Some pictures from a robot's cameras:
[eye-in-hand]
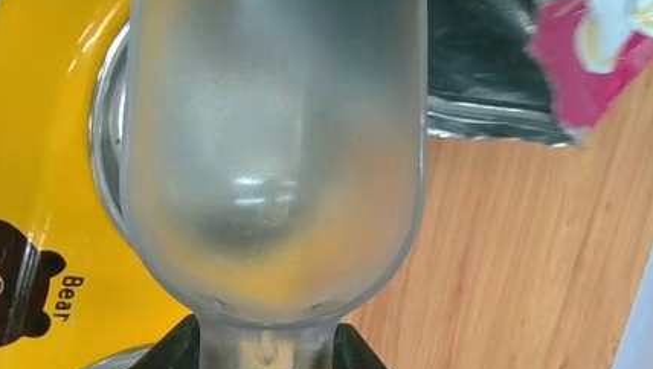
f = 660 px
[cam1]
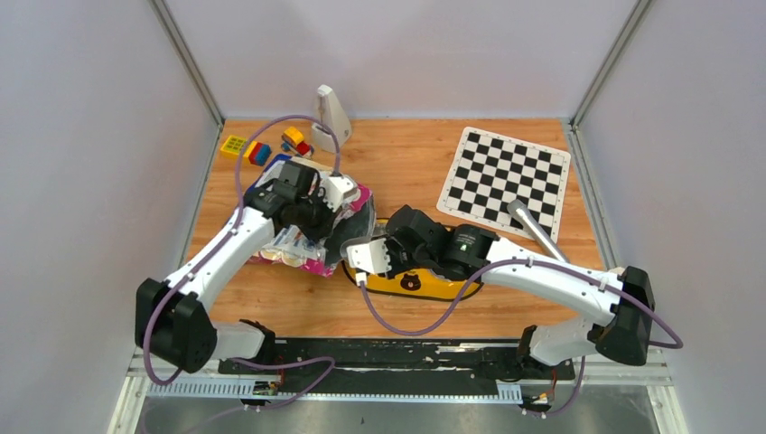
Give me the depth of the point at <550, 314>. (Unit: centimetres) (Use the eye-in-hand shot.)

55.9 cm

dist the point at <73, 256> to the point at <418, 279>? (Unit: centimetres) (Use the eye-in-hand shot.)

25.5 cm

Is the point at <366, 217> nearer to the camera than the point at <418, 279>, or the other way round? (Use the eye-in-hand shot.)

the point at <366, 217>

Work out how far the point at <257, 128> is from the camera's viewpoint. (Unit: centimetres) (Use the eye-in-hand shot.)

12.8 cm

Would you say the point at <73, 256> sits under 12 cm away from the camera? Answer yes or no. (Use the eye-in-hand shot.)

no

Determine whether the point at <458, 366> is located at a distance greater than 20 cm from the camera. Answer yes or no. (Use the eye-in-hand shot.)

yes

